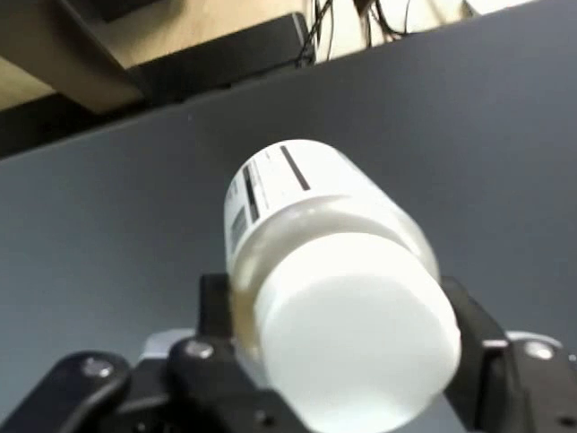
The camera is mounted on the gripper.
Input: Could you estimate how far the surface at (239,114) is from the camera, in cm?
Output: 29.8 centimeters
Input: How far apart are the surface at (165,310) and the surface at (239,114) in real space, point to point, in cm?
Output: 9.6 centimeters
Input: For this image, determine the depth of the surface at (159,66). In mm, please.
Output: 978 millimeters
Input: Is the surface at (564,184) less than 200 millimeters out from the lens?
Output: nope
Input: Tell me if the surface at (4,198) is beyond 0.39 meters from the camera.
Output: nope
